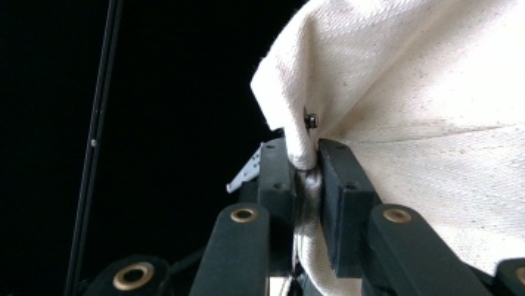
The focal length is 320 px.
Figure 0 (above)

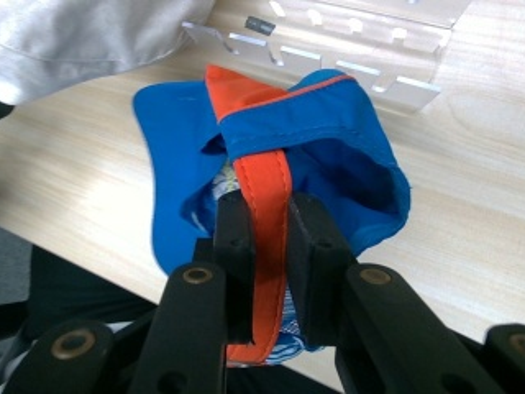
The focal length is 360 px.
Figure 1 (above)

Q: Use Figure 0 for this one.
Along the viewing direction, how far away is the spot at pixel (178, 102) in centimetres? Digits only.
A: 119.3
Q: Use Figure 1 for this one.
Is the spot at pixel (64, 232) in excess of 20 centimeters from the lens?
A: Yes
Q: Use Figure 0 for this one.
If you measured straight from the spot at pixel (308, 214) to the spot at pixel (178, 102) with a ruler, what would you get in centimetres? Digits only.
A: 115.6
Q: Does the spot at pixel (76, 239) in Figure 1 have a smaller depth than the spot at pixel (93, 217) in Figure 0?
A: Yes
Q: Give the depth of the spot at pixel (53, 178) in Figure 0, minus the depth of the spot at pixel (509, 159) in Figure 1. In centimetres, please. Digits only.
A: 78.7
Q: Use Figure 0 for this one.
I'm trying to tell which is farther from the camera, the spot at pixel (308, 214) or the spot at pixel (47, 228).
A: spot at pixel (47, 228)
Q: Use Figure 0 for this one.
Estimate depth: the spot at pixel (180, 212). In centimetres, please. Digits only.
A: 127.6
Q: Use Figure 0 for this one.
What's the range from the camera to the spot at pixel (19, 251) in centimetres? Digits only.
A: 105.4
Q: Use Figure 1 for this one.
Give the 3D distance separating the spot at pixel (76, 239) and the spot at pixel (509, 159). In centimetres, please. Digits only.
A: 40.0
